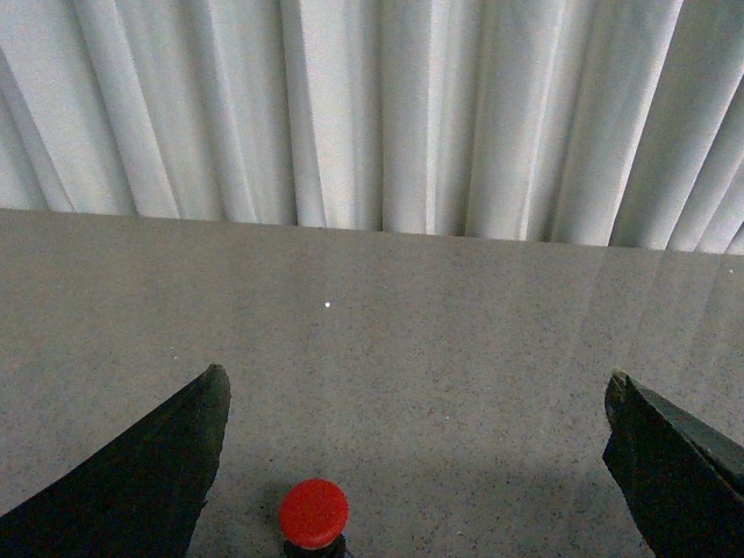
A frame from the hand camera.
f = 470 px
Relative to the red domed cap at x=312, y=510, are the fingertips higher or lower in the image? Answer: higher
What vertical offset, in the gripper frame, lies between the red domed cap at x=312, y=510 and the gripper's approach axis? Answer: down 163mm
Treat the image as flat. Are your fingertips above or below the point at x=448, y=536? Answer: above
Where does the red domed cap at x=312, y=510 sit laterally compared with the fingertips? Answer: left 41mm
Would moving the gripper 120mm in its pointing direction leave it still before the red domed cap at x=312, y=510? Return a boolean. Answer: false
